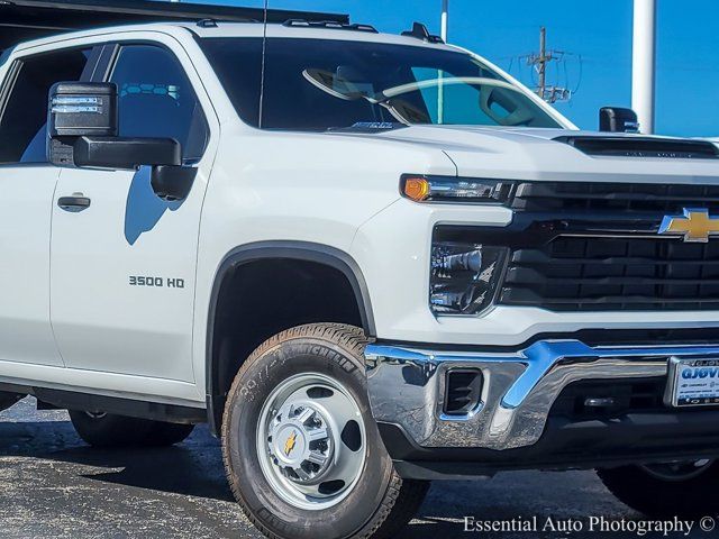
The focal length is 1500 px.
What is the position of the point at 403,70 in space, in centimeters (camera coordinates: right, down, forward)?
(19, -85, 641)

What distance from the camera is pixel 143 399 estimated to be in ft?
19.3

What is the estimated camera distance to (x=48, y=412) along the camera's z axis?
957 cm

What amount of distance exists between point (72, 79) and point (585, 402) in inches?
124

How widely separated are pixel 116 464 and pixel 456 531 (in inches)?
93.3

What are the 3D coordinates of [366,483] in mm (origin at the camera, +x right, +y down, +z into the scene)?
(24, 695, 4879)

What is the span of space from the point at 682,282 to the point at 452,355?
0.88 meters

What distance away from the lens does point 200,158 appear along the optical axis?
18.4ft

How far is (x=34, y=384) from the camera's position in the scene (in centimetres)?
643

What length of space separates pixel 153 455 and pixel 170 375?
2290 millimetres

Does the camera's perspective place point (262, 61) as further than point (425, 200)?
Yes

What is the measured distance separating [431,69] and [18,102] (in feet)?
6.23

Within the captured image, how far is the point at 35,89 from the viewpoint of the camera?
22.6ft

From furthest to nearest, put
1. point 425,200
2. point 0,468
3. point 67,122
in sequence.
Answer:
1. point 0,468
2. point 67,122
3. point 425,200

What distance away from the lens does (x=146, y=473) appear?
7.29 meters

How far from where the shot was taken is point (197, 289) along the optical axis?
5.46 meters

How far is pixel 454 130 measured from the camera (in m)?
5.18

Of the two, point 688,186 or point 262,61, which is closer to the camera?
point 688,186

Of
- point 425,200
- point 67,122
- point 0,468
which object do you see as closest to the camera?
point 425,200

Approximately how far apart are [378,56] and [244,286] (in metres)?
1.47

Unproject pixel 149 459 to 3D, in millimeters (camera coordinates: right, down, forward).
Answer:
(-1077, 979, 7723)

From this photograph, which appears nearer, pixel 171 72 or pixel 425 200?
pixel 425 200

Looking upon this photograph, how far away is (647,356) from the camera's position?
475cm
